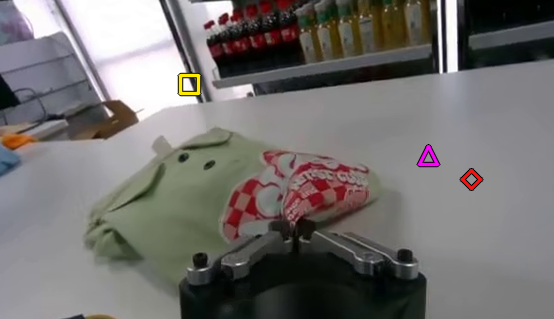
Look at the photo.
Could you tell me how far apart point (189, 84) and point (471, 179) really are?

91.9 in

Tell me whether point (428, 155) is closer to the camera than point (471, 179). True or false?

false

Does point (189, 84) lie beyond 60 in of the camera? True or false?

true

